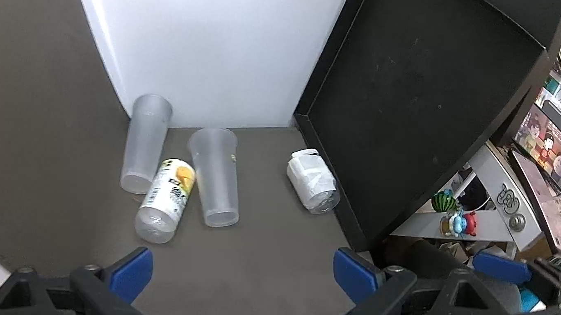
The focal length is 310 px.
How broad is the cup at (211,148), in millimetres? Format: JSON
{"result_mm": 63}
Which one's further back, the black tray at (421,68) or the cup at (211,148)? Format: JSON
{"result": "cup"}
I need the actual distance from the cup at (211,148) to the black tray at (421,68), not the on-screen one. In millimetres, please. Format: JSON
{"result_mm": 355}
